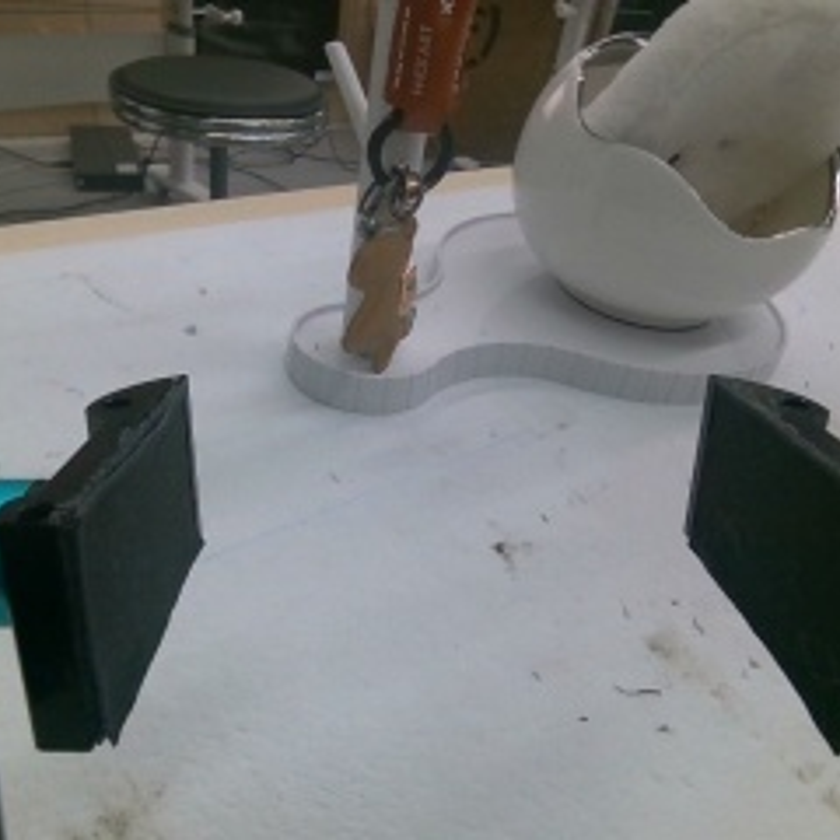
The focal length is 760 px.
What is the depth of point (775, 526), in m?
0.090
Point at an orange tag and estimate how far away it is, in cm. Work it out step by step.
Pixel: (425, 106)
Opposite edges: (388, 55), (460, 70)
Span in pixels = √((460 − 388)² + (70 − 55)²) = 74 px
Real span ≈ 2.2 cm
Distance from the camera = focal length × real span ÷ span in pixels = 760 × 2.2 ÷ 74 = 22.6 cm
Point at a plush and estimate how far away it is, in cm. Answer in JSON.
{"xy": [747, 96], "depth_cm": 27.2}
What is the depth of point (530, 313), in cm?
33.0
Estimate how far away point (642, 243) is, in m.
0.291
